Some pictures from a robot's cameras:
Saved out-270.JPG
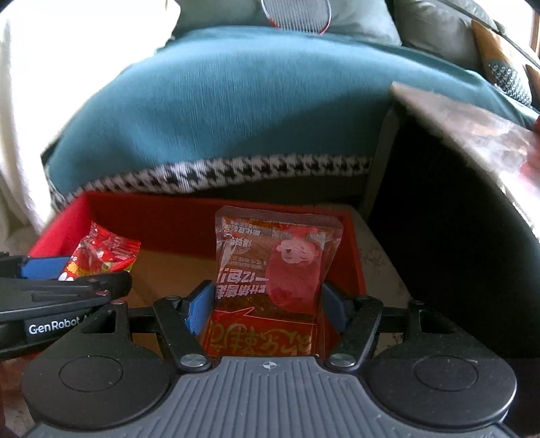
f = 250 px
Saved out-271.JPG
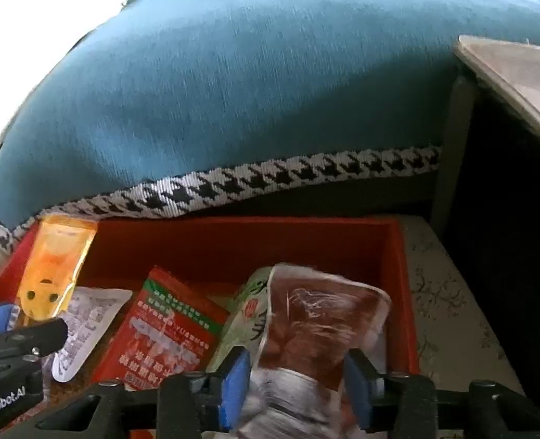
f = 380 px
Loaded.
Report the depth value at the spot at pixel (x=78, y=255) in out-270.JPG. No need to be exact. Around 16 cm.
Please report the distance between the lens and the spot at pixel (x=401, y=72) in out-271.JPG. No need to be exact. About 23 cm.
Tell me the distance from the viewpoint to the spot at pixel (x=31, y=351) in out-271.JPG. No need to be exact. About 15 cm.
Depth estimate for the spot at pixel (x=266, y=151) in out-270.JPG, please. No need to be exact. Depth: 22 cm.
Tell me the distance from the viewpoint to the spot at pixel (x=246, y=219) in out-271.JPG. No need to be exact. Depth: 25 cm.
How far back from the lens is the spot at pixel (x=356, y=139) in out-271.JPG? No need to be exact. The camera is 26 cm from the spot at pixel (x=356, y=139) in out-271.JPG.
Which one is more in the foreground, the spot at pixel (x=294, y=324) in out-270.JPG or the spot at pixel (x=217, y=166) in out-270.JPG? The spot at pixel (x=294, y=324) in out-270.JPG is closer.
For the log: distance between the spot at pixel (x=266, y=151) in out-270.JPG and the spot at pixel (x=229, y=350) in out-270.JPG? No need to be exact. Looks like 17 cm.
